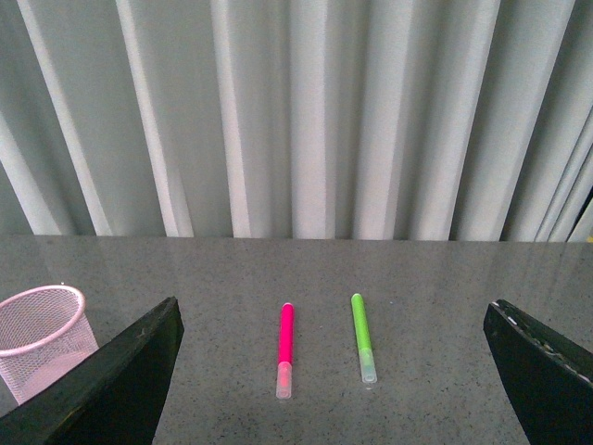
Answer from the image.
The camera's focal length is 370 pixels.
- The pink pen at (284, 348), left or right of the fingertips, and how much?
- Left by 0.9 in
- Vertically, in the tool's frame, how far is it from the tool tip's line to the pink pen at (284, 348)?
- Down by 10.3 in
- How much approach distance remains between the fingertips and the pink pen at (284, 348)?
- 8.6 in
